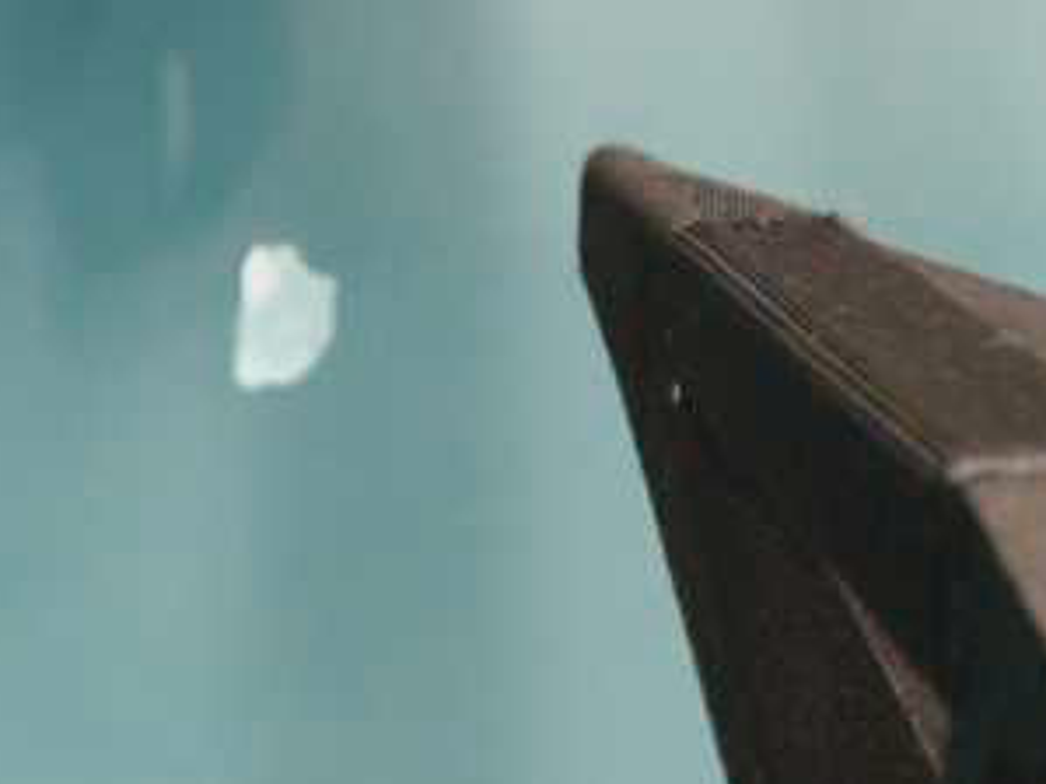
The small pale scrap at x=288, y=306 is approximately 12 mm in width.
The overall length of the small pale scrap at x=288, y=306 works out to 18 mm.
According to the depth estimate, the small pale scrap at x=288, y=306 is 282 mm from the camera.
